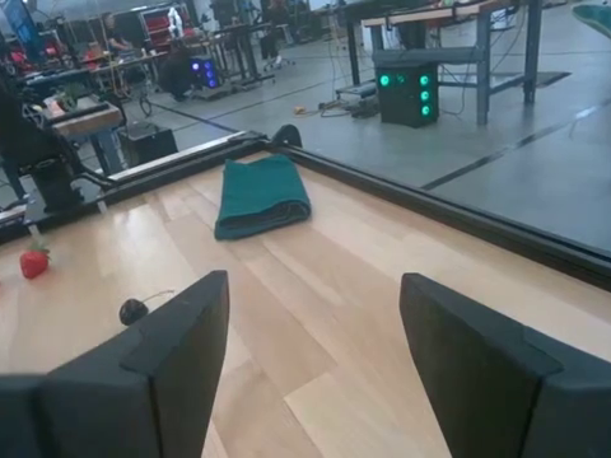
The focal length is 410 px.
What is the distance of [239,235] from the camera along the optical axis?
49.6 centimetres

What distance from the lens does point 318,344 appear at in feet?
1.042

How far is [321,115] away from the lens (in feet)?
13.337

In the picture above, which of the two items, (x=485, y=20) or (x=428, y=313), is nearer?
(x=428, y=313)

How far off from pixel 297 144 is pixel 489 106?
122.56 inches

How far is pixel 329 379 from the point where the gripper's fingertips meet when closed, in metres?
0.197

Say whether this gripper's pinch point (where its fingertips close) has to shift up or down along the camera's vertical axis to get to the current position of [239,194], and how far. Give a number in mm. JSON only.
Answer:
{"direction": "up", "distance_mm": 66}

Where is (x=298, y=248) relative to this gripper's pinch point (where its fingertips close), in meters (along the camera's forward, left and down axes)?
(0.340, 0.012, 0.004)

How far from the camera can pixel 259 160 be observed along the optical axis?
2.259 feet

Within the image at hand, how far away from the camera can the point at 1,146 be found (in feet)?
1.826

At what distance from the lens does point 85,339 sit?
1.214 feet

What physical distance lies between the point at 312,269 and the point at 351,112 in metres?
3.557

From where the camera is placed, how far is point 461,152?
268.1 centimetres

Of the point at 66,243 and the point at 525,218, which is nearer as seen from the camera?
the point at 66,243

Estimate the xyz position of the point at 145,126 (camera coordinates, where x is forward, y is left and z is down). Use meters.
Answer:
(2.501, 0.995, -0.638)

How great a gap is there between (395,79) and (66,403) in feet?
11.402

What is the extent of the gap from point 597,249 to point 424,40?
344.9cm

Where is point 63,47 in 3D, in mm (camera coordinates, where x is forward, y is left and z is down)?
(3599, 2215, -1658)

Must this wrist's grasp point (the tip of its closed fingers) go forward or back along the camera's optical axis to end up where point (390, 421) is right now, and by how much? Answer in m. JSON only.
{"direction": "forward", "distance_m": 0.140}

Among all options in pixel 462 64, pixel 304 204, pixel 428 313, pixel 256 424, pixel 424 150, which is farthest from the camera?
pixel 462 64

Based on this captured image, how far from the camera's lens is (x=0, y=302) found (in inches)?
18.09

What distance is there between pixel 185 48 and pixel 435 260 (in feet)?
15.747

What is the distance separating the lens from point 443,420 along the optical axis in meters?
0.087

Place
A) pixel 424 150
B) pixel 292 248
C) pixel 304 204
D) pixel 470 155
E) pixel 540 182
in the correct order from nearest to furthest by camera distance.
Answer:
pixel 292 248 → pixel 304 204 → pixel 540 182 → pixel 470 155 → pixel 424 150

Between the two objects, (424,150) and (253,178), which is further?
(424,150)

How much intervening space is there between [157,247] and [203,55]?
461.8cm

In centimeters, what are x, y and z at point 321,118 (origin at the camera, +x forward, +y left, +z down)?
(396.9, -14.7, -105.7)
